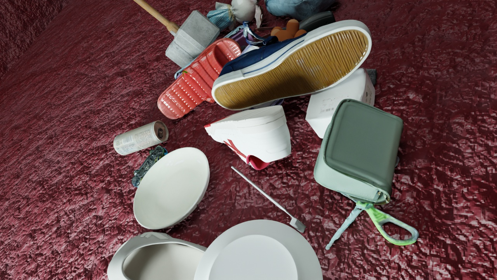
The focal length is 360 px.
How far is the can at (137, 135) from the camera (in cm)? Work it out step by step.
Edge pixels: (114, 148), (167, 128)
True size parallel to the image plane ≈ 13.9 cm
Apparent size = √((167 − 114)² + (148 − 128)²) = 57 px
Depth = focal length × true size / apparent size = 360 × 13.9 / 57 = 87.8 cm
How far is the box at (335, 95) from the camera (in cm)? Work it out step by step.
Edge pixels: (306, 120), (370, 78)
True size parallel to the image plane ≈ 13.2 cm
Apparent size = √((370 − 306)² + (120 − 78)²) = 77 px
Depth = focal length × true size / apparent size = 360 × 13.2 / 77 = 61.7 cm
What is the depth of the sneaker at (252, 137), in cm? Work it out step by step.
Edge pixels: (208, 134), (283, 109)
True size parallel to the image plane ≈ 14.5 cm
Apparent size = √((283 − 208)² + (134 − 109)²) = 79 px
Depth = focal length × true size / apparent size = 360 × 14.5 / 79 = 66.1 cm
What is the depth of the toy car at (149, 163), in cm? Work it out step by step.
Edge pixels: (163, 147), (131, 183)
True size parallel to the image plane ≈ 10.7 cm
Apparent size = √((163 − 131)² + (183 − 147)²) = 48 px
Depth = focal length × true size / apparent size = 360 × 10.7 / 48 = 80.2 cm
